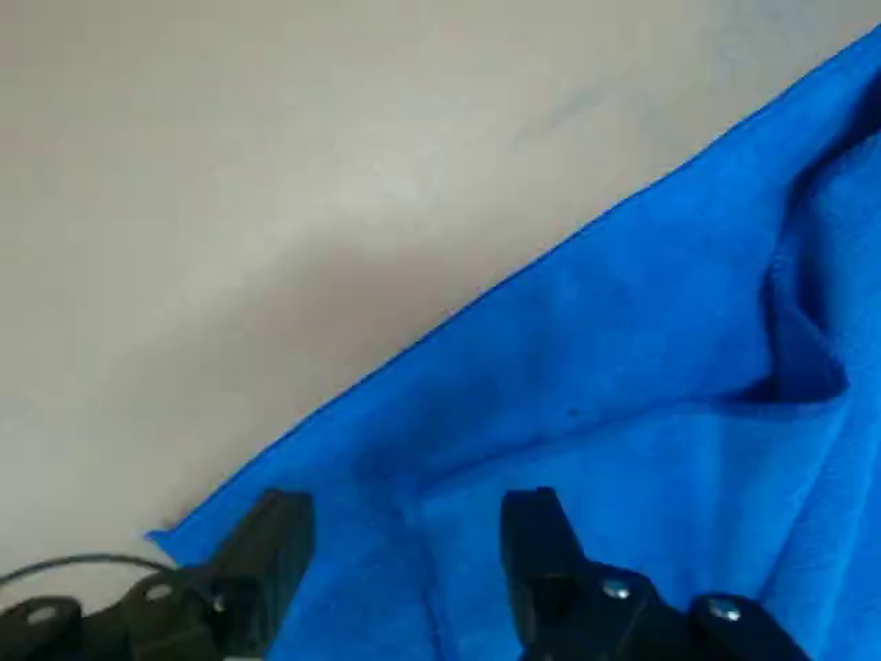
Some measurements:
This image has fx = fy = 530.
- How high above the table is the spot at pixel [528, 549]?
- 9 cm
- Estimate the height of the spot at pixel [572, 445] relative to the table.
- 0 cm
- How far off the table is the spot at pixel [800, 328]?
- 2 cm
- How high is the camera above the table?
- 19 cm
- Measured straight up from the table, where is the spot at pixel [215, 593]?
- 9 cm
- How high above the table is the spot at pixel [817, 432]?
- 4 cm
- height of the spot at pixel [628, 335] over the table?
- 0 cm
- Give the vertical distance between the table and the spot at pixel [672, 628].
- 11 cm
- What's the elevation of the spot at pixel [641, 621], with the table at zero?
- 11 cm
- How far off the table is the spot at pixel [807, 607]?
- 3 cm
